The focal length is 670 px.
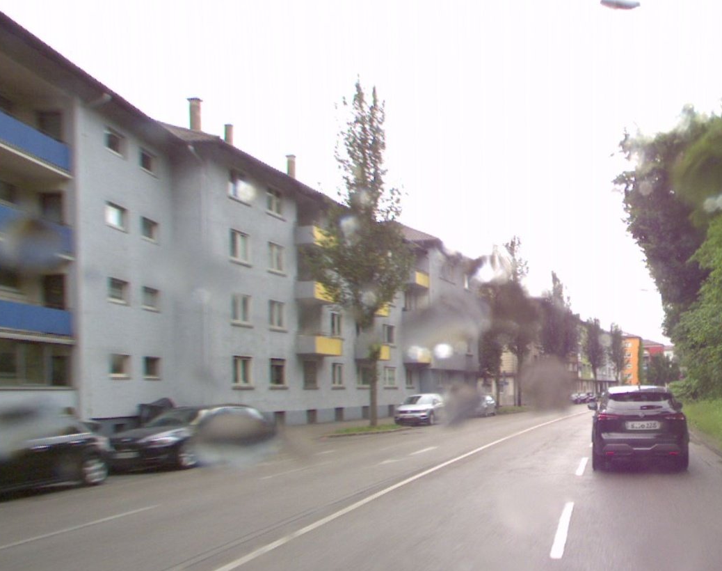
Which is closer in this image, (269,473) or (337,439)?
(269,473)

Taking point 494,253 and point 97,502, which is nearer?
point 97,502

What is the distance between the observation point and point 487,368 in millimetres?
60713

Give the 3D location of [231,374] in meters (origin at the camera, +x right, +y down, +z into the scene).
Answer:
(-5.05, 3.88, 31.71)

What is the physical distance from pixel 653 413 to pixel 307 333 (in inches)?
1141

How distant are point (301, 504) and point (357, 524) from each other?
2.08 metres

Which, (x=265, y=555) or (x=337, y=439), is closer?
(x=265, y=555)

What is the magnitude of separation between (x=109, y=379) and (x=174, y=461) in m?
11.1

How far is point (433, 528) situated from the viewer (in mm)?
7425

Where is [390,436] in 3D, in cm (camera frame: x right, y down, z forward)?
(114, 545, 2524)

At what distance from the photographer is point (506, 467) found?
1273 centimetres

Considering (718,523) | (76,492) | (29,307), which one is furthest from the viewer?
(29,307)

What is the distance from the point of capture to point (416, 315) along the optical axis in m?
47.6

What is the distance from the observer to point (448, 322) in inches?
2060

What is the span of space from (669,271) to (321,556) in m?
39.8

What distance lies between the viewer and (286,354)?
35.5 metres

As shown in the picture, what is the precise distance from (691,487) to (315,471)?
762 centimetres

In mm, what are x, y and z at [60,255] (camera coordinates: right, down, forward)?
(-8735, -685, 25593)

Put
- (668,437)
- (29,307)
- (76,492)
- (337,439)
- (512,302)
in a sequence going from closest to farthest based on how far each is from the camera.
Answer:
1. (668,437)
2. (76,492)
3. (29,307)
4. (337,439)
5. (512,302)

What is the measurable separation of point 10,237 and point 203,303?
7.12 metres

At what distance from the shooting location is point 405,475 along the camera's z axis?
12.6 m

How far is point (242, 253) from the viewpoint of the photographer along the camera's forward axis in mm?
33595

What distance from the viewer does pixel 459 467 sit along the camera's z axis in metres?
13.1
